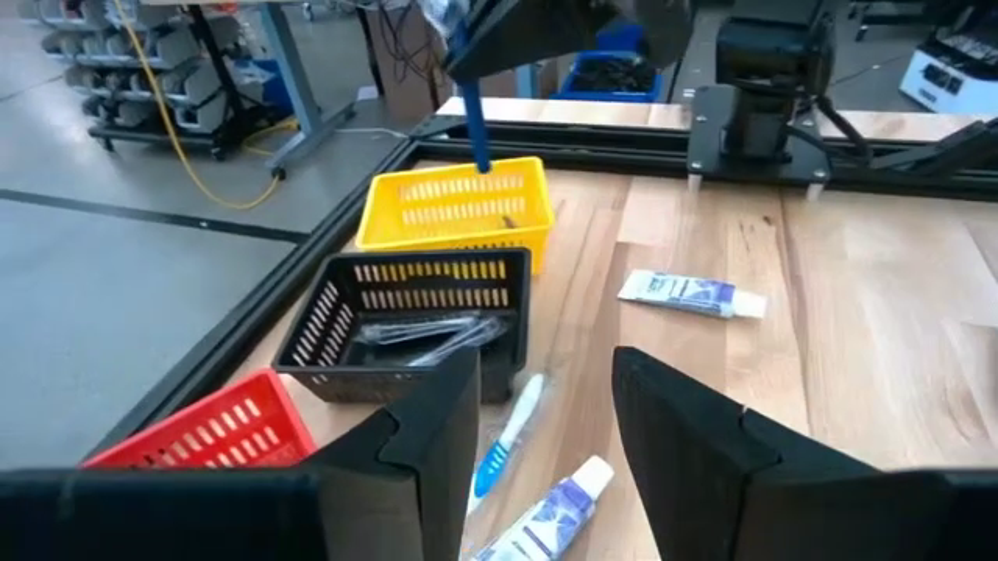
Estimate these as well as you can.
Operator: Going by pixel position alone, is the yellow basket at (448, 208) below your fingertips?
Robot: No.
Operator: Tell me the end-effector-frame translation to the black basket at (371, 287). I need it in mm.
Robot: In the end effector's own frame, reaching the black basket at (371, 287) takes a move of 113 mm left, 80 mm down and 270 mm forward.
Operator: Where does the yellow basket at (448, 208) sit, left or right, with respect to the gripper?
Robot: Pretty sure it's left.
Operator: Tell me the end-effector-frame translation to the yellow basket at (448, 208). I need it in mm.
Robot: It's 64 mm left, 39 mm down and 378 mm forward.
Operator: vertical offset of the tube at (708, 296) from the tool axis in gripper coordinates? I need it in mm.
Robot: The gripper's vertical error to the tube at (708, 296), expressed in its own frame, is 76 mm down.
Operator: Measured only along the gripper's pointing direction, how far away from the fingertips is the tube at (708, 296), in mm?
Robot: About 242 mm along the axis.
